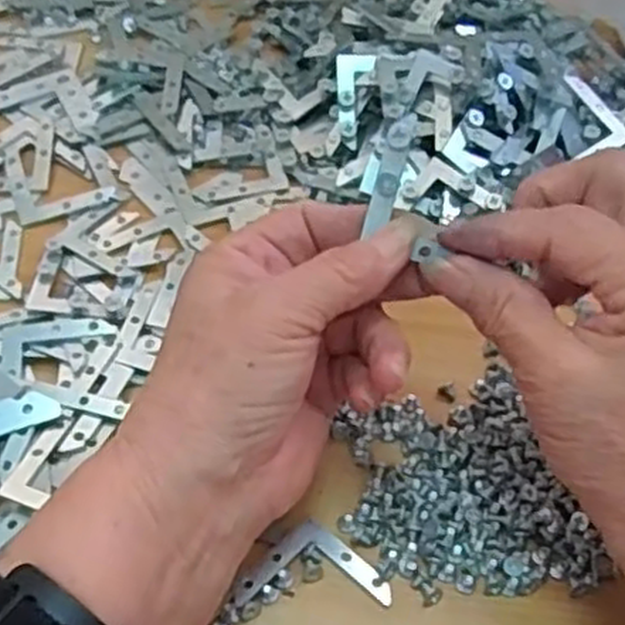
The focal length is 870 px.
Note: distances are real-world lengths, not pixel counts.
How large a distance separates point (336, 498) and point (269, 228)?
9.9cm

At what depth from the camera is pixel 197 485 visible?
0.795 feet

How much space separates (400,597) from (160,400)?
111 mm

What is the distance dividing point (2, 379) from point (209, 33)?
0.761 ft

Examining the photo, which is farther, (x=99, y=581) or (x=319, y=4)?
(x=319, y=4)

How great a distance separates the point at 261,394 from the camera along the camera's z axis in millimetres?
246

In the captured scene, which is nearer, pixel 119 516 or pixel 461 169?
pixel 119 516

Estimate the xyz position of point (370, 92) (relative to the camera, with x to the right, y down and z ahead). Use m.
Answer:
(0.027, -0.099, 0.414)

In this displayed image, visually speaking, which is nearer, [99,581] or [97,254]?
[99,581]

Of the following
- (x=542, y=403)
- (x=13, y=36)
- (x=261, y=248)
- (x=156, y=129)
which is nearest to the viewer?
(x=542, y=403)

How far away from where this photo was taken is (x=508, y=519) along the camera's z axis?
0.999 feet

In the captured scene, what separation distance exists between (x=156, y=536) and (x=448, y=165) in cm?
22.3

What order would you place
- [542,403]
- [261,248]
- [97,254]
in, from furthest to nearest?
1. [97,254]
2. [261,248]
3. [542,403]

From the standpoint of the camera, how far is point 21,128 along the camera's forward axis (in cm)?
42.9

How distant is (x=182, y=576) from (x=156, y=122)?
0.252 m

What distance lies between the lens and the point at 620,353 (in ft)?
0.795

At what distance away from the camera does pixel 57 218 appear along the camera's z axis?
15.51 inches

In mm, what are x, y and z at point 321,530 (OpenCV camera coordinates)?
(3, 77, 302)

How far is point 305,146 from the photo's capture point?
42.0cm

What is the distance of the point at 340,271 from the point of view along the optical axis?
0.864ft

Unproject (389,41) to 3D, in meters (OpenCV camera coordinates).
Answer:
(0.036, -0.124, 0.425)

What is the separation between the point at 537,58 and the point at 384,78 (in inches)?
2.76

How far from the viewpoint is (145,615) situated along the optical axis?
234 millimetres
